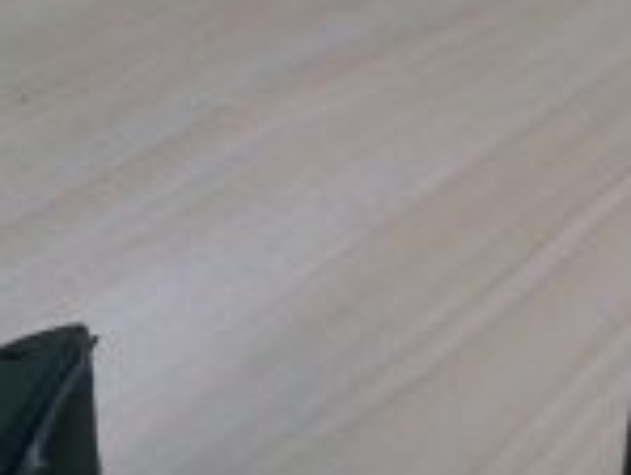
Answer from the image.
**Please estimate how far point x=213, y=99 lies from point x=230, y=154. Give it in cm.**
1.4 cm

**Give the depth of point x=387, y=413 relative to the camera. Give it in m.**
0.158 m

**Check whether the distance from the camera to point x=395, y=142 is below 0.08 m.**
no

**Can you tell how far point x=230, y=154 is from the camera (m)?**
0.180 m

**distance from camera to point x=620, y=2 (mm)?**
242 mm

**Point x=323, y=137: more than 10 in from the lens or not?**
no

